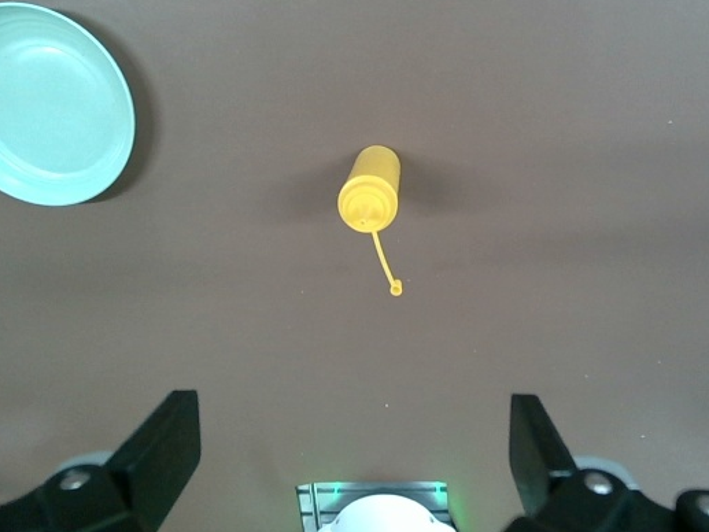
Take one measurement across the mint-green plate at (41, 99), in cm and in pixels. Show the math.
True span ≈ 19.7 cm
Edge pixels: (43, 7), (43, 203)
Span in the image = 203 - 7 = 196 px
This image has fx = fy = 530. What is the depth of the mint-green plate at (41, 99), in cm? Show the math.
Distance from the camera = focal length × true span / span in the image = 530 × 19.7 / 196 = 53.3 cm
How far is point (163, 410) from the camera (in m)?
0.135
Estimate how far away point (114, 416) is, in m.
0.667
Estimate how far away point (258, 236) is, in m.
0.583
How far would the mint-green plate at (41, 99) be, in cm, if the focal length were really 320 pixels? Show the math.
Distance from the camera = focal length × true span / span in the image = 320 × 19.7 / 196 = 32.2 cm
